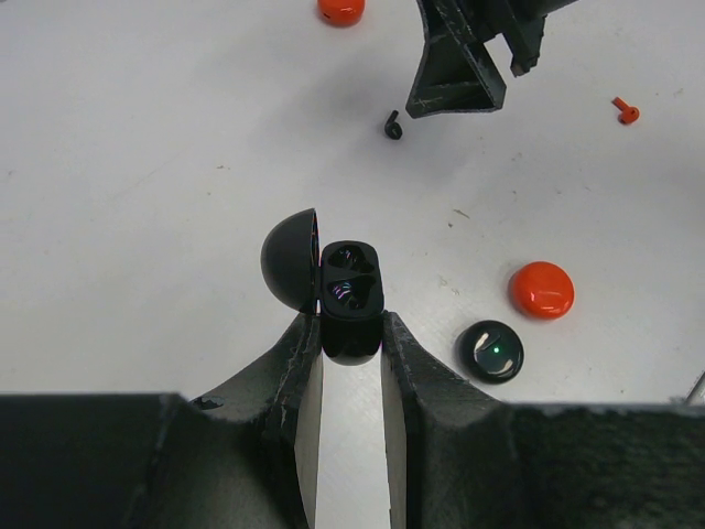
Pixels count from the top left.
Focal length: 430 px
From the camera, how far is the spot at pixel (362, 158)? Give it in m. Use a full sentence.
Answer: The estimated depth of the spot at pixel (362, 158) from the camera is 0.394 metres.
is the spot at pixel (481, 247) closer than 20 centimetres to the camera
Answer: No.
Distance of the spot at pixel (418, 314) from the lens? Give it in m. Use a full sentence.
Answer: From the viewpoint of this photo, the spot at pixel (418, 314) is 0.348 metres away.
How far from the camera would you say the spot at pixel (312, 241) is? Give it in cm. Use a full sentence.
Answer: The depth of the spot at pixel (312, 241) is 13.6 centimetres.
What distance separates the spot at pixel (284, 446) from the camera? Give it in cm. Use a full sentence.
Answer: From the lens, the spot at pixel (284, 446) is about 6.4 centimetres away.
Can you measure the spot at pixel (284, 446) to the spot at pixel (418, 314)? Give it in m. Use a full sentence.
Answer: The spot at pixel (284, 446) and the spot at pixel (418, 314) are 0.291 metres apart.
